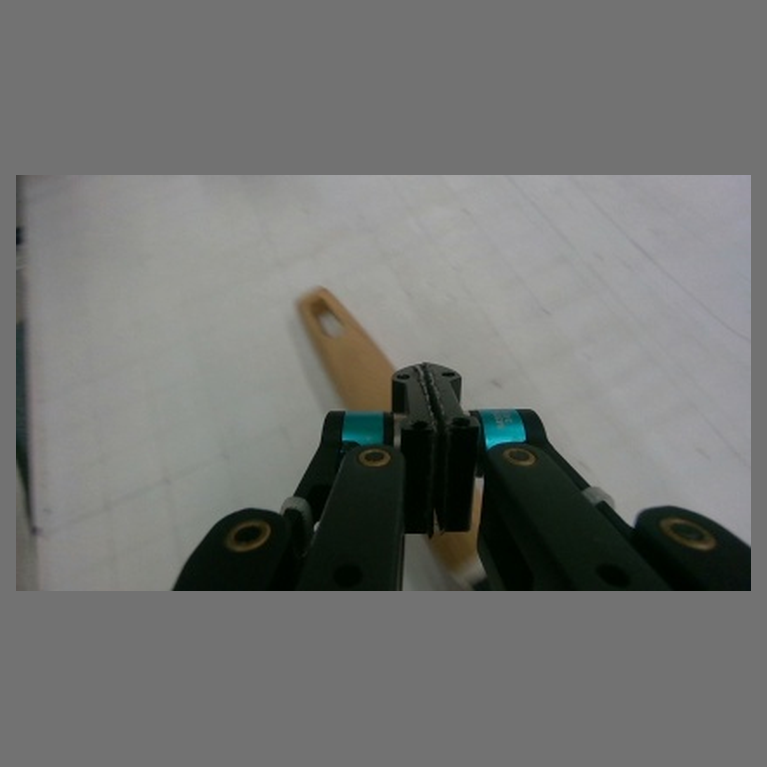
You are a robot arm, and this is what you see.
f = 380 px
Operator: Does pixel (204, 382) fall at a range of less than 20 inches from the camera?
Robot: yes
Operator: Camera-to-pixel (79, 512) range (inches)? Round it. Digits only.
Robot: 6
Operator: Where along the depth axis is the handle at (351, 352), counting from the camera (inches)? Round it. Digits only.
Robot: 6
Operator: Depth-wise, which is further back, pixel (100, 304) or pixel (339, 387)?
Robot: pixel (100, 304)
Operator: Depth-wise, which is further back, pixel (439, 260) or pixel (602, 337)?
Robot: pixel (439, 260)
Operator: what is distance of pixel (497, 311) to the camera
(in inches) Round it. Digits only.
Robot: 6
